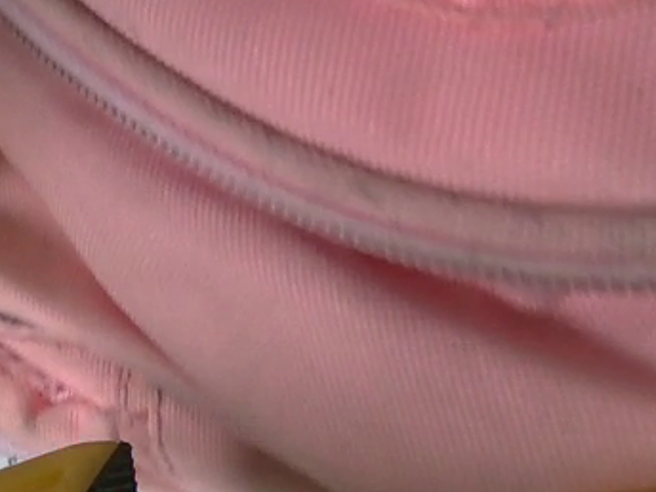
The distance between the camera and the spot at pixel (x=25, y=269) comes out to 107 millimetres.
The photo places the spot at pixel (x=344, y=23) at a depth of 74 millimetres.
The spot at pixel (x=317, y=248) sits 79 millimetres from the camera.
